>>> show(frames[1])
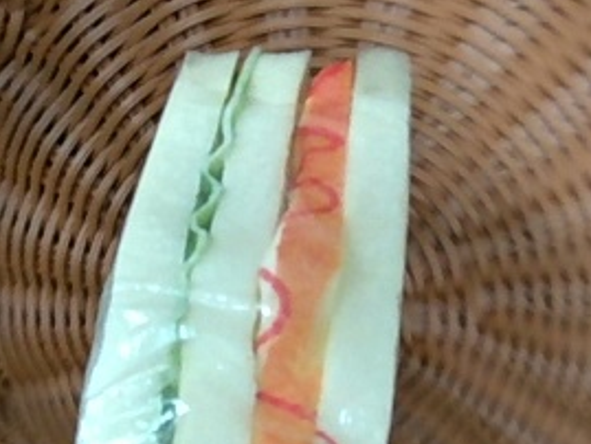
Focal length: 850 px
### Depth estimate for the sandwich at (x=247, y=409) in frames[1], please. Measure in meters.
0.130

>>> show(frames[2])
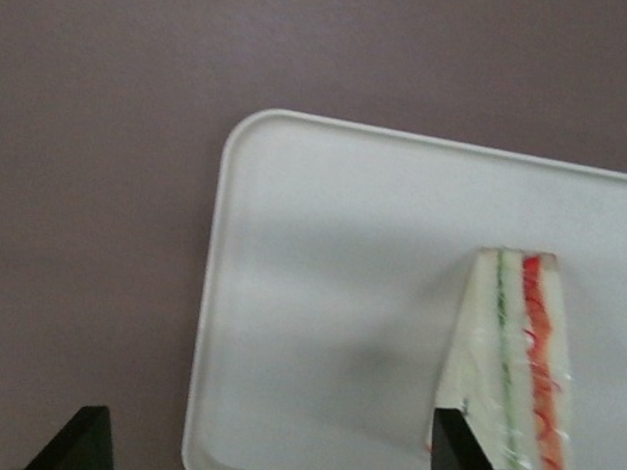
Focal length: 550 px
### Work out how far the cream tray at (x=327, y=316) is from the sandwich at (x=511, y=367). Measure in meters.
0.116

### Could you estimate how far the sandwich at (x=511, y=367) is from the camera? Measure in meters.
0.319

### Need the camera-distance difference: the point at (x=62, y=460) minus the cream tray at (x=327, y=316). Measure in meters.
-0.236

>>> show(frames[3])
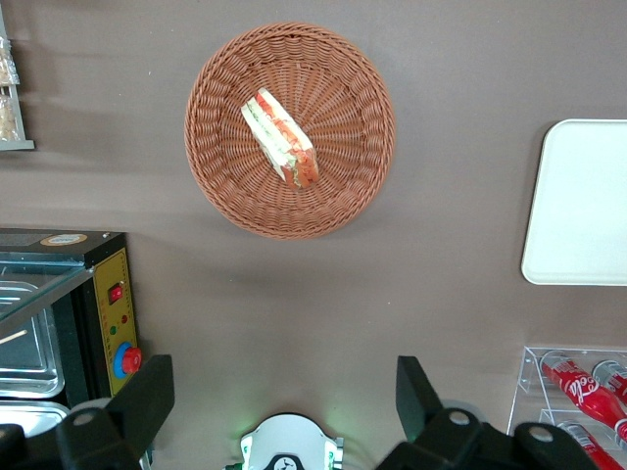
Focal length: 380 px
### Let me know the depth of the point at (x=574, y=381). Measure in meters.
0.609

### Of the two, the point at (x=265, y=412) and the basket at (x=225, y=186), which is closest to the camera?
basket at (x=225, y=186)

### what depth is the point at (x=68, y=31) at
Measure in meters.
0.544

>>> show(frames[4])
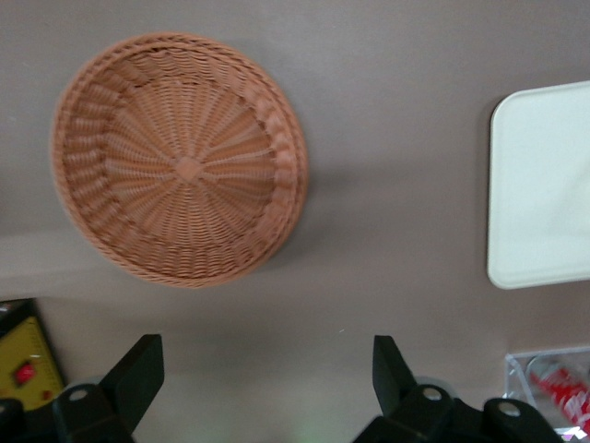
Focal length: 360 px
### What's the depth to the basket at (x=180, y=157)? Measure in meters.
0.450

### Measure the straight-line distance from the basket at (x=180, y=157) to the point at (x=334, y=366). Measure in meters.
0.388

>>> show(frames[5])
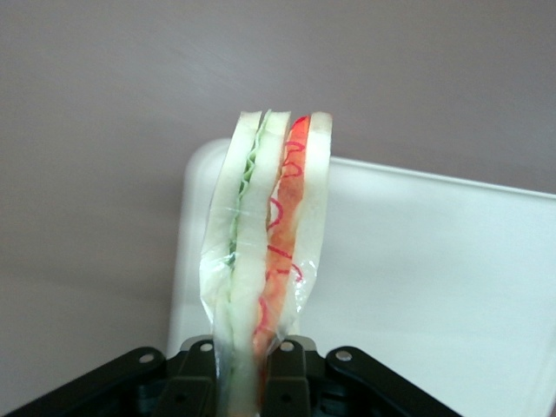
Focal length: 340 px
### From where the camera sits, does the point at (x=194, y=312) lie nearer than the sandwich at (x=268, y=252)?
No

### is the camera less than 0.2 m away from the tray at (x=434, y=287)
No

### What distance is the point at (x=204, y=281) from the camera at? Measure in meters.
0.132

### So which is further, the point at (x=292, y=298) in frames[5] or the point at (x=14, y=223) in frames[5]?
point at (x=14, y=223) in frames[5]

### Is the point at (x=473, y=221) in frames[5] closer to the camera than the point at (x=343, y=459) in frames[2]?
Yes

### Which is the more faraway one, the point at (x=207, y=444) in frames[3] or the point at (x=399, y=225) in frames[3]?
point at (x=207, y=444) in frames[3]

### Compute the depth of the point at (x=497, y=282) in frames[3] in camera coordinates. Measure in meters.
0.646

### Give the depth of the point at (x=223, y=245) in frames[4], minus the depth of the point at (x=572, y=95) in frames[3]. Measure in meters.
-0.078

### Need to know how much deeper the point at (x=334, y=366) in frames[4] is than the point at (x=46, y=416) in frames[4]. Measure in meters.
0.462

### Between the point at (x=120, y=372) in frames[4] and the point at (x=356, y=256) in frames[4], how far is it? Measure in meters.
0.412

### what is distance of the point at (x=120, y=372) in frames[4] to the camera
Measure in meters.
0.118

